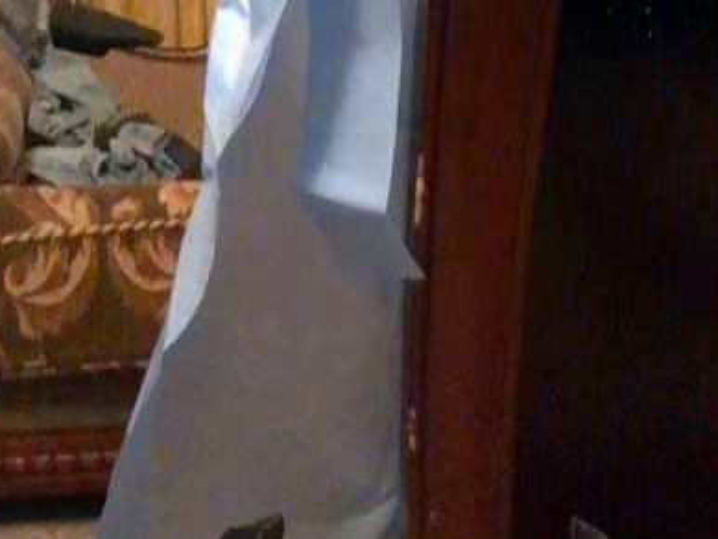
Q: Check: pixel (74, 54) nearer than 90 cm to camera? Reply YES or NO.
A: NO
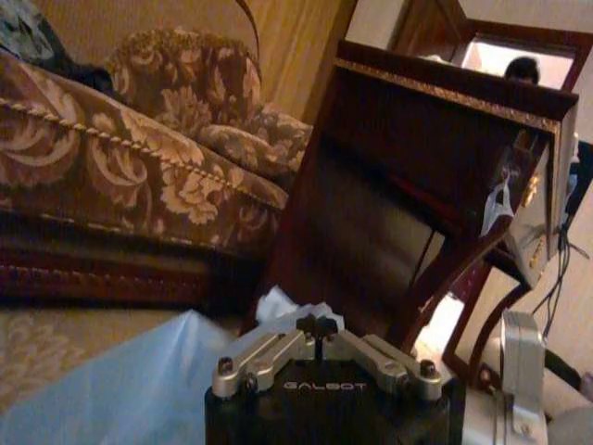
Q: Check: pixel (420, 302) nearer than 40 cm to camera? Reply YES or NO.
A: NO
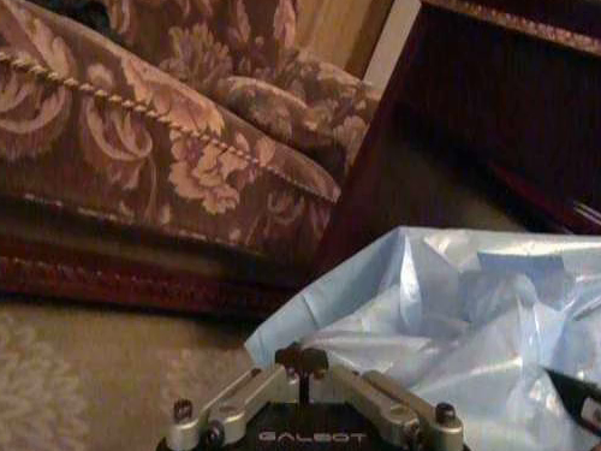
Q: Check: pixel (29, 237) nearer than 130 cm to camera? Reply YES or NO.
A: YES
